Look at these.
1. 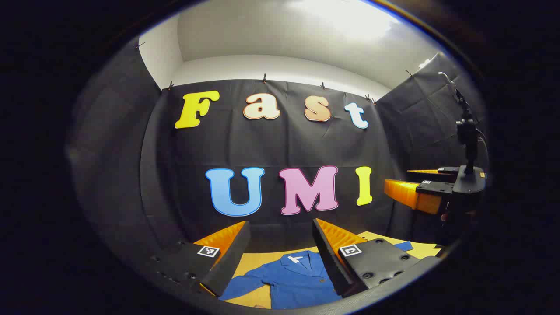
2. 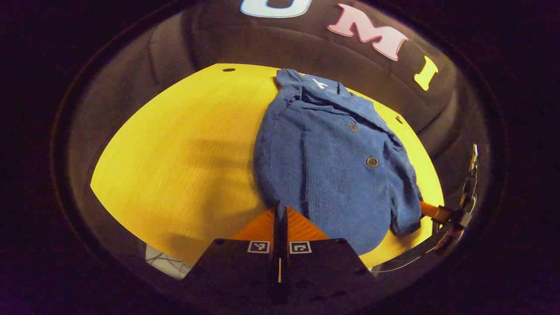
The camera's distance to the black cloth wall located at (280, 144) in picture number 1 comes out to 79 centimetres.
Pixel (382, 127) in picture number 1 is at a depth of 94 centimetres.
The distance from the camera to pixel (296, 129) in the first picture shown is 81 centimetres.
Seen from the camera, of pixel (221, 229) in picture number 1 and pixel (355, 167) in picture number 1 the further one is pixel (355, 167) in picture number 1.
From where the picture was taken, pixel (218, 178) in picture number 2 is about 17 centimetres away.
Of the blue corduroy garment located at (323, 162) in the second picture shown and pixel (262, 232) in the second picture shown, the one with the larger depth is the blue corduroy garment located at (323, 162) in the second picture shown.
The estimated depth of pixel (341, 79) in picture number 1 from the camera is 142 centimetres.
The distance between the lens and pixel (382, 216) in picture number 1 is 80 centimetres.
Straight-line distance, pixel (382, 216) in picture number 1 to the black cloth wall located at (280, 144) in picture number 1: 101 centimetres.
